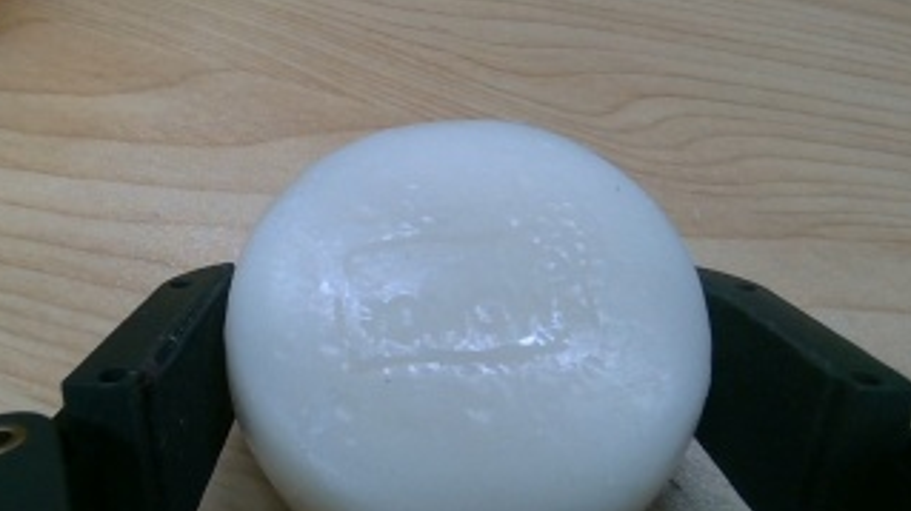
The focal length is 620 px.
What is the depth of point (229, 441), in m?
0.093
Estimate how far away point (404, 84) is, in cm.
14.7
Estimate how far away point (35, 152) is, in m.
0.138
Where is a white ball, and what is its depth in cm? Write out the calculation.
Pixel: (466, 326)
Endpoints: (236, 398), (704, 304)
Size in the image = √((704 - 236)² + (398 - 304)²) = 477 px
Physical size ≈ 5.9 cm
Depth = focal length · physical size / size in the image = 620 · 5.9 / 477 = 7.7 cm
